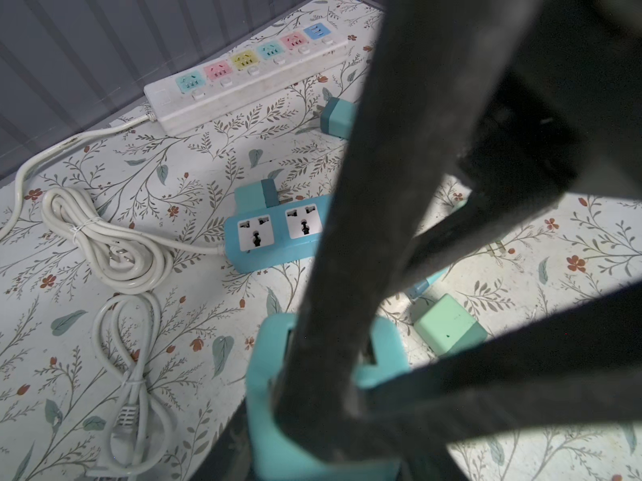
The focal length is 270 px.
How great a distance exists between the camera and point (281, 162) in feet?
1.156

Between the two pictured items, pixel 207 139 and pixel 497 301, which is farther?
pixel 207 139

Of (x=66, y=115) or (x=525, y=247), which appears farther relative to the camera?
(x=66, y=115)

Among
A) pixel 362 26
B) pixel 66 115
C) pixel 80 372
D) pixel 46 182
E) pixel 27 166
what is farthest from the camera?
pixel 362 26

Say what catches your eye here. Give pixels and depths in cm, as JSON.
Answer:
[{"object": "teal power strip", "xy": [273, 233], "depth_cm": 27.3}]

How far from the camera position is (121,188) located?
0.342 m

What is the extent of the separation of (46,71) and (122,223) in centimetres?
22.6

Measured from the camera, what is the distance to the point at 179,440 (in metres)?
0.225

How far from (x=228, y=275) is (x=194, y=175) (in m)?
0.143

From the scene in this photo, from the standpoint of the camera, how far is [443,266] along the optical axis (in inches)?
3.66

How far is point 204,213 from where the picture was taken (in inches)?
12.66

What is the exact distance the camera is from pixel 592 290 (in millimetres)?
266

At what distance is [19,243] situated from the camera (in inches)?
12.29

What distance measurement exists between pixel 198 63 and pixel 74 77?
183 millimetres

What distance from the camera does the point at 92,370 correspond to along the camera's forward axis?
25.1 centimetres

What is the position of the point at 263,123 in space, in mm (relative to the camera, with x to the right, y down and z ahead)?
(-82, -156, 385)

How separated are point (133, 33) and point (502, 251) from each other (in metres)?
0.561

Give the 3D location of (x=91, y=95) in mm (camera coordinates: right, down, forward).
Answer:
(-336, -198, 401)
